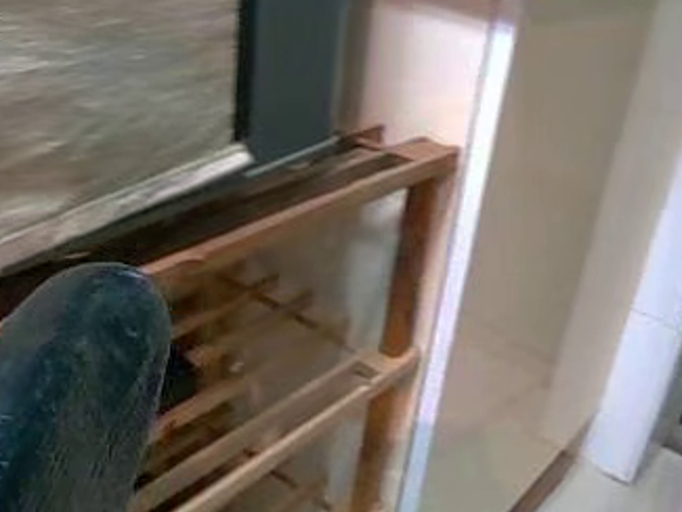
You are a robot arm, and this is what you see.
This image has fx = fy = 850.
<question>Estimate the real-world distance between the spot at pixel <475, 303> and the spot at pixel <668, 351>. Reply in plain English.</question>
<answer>My estimate is 51.9cm.</answer>
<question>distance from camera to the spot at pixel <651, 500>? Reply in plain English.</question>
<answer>117.8cm.</answer>
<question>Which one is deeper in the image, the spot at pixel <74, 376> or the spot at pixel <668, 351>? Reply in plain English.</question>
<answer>The spot at pixel <668, 351> is the more distant one.</answer>
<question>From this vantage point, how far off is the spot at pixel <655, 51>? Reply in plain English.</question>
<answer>It's roughly 83.7cm from the lens.</answer>
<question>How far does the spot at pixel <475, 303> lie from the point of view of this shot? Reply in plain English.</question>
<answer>Roughly 71.2cm.</answer>
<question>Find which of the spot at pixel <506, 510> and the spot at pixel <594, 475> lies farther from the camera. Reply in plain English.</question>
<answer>The spot at pixel <594, 475> is further.</answer>
